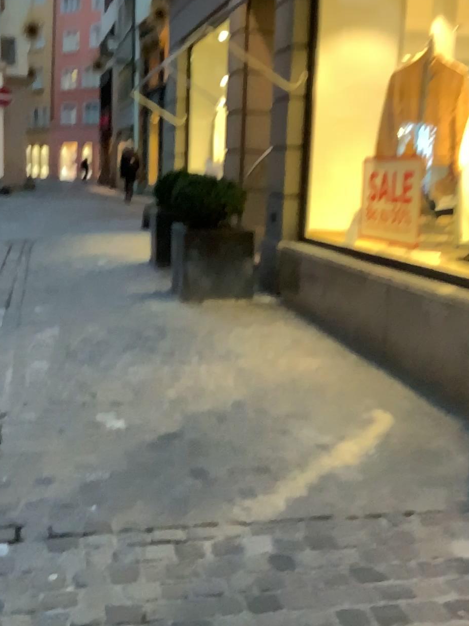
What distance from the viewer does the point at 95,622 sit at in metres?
2.17

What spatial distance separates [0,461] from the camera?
3254 mm

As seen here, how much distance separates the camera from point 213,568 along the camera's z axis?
248 centimetres

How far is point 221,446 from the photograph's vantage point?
351 cm

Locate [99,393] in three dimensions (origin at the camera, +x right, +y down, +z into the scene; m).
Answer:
(-0.70, 0.41, 4.18)

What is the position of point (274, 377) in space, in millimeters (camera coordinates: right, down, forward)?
(223, 359, 4543)

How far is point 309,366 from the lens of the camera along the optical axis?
480 centimetres

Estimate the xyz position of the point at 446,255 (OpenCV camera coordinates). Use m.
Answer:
(1.16, -0.31, 4.49)

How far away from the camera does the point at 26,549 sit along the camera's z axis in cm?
255

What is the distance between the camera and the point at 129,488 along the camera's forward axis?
3.05 metres

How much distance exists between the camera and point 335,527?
110 inches

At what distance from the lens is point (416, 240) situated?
15.8ft
